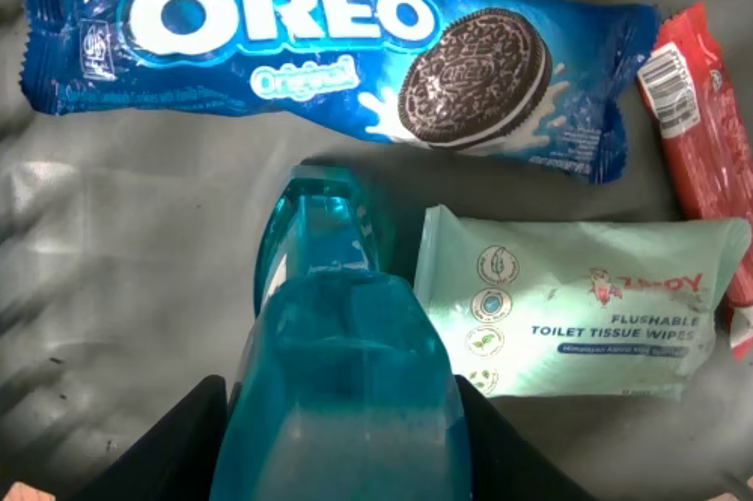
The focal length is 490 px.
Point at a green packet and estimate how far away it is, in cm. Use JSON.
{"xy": [570, 304], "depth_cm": 17.4}
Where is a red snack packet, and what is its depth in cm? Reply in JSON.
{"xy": [682, 77], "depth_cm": 17.5}
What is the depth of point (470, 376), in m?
0.182
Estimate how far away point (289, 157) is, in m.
0.178
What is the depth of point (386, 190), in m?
0.184
